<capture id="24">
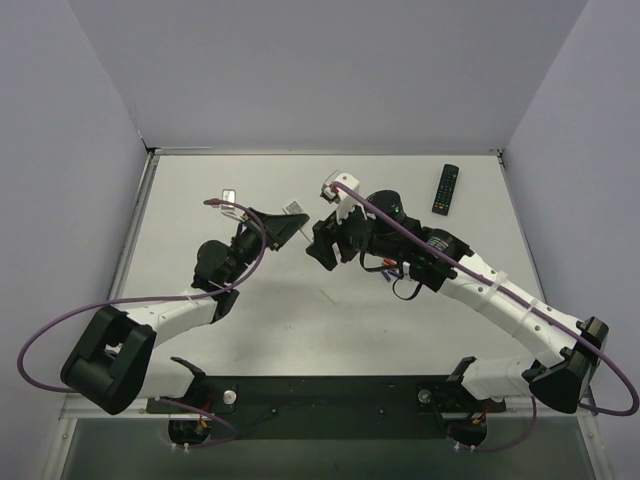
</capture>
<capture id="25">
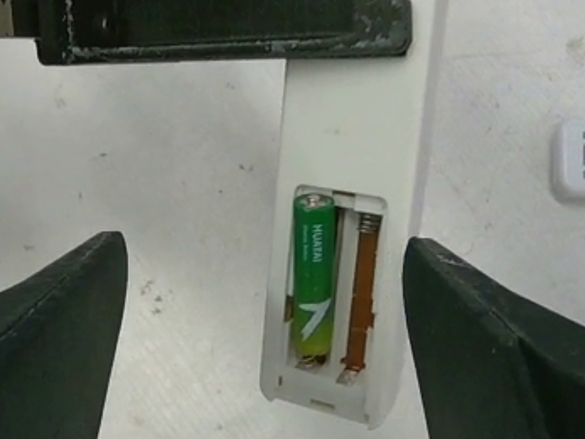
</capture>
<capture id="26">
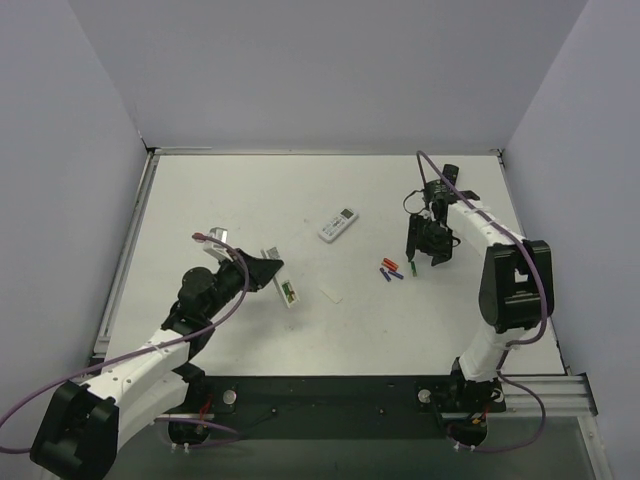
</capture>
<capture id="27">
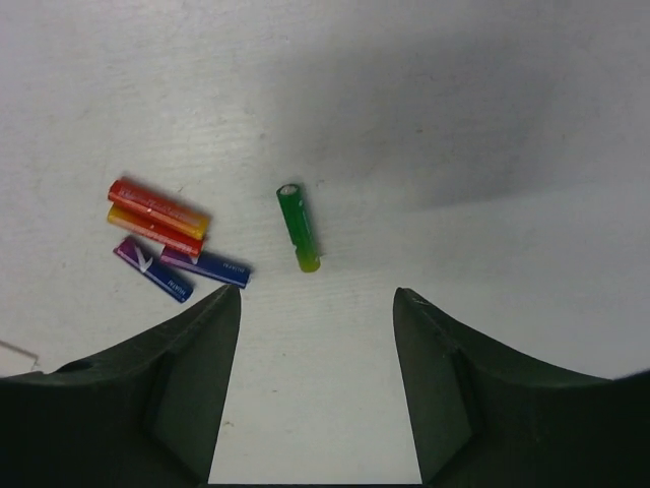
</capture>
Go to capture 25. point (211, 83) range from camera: 18.0 inches
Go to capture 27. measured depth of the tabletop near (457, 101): 5.7 inches
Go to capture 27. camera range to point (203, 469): 4.2 inches
